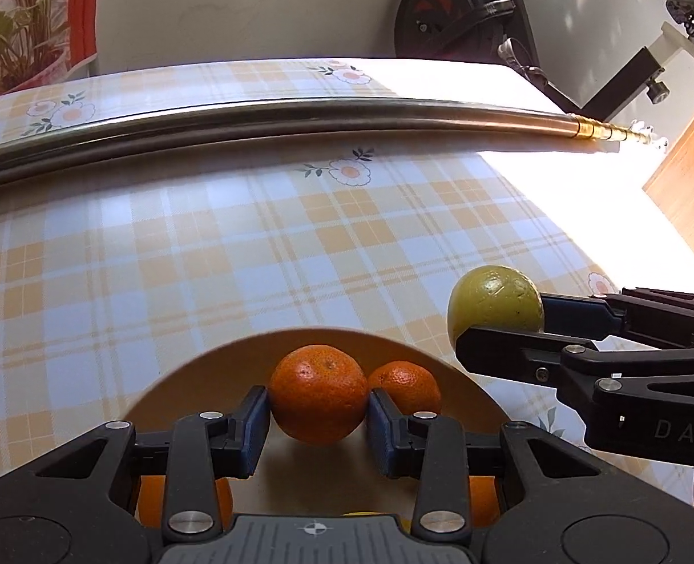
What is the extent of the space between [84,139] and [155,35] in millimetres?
1150

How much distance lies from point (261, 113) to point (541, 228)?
0.769 ft

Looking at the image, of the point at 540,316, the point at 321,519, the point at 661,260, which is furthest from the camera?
the point at 661,260

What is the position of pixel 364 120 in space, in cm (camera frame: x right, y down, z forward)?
(1.5, -12.7, 32.1)

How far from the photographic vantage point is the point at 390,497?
17.1cm

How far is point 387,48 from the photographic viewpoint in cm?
146.9

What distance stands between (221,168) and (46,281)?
0.442ft

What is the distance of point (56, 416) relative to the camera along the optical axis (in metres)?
0.152

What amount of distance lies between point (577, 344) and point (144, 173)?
0.259m

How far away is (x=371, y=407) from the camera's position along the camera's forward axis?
0.135m

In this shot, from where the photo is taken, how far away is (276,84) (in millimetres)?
359

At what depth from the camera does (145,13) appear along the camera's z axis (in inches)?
38.72

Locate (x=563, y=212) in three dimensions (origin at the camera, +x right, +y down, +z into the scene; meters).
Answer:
(0.197, -0.064, 0.350)

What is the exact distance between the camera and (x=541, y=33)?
108.2cm

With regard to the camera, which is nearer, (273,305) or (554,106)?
(273,305)

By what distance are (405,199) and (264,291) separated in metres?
0.129

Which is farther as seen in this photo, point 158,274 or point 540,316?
point 158,274

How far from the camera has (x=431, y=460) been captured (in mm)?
82

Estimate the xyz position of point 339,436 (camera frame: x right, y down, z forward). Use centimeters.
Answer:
(-0.2, 5.3, 14.1)

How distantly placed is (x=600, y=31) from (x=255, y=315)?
1.298 meters

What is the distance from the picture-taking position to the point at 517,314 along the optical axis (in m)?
0.166

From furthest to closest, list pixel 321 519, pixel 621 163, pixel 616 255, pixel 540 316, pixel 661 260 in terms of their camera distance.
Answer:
pixel 621 163, pixel 661 260, pixel 616 255, pixel 540 316, pixel 321 519

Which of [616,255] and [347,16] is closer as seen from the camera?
[616,255]
